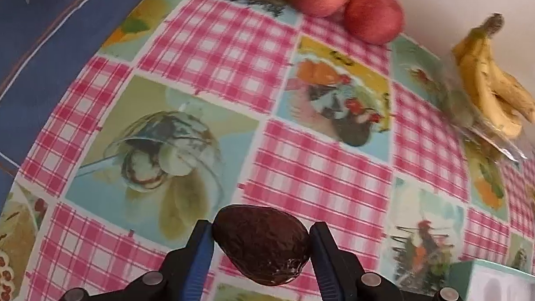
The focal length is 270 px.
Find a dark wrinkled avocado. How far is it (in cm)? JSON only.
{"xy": [261, 250], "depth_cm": 10.6}
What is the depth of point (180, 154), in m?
0.189
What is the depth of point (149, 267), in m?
0.155
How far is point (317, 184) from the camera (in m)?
0.207
